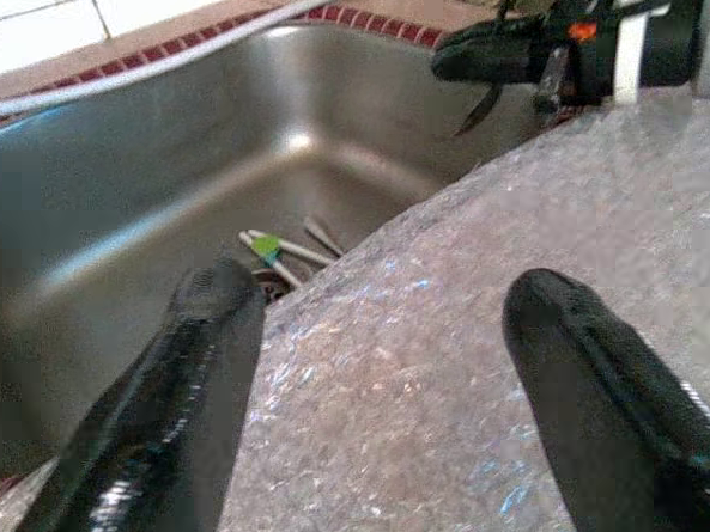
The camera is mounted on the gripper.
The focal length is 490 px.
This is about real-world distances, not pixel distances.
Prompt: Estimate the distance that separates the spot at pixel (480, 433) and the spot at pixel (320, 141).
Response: 44.9 centimetres.

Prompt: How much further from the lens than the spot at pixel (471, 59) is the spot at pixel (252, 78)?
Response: 17.6 centimetres.

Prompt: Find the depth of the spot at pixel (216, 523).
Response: 6.9 centimetres.

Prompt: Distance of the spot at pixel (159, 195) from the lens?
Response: 46.5 centimetres.

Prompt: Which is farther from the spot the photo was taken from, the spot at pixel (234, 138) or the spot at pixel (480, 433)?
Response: The spot at pixel (234, 138).

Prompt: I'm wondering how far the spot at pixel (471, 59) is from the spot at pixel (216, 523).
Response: 30.0 centimetres.

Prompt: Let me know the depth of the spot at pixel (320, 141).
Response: 53.5 centimetres.

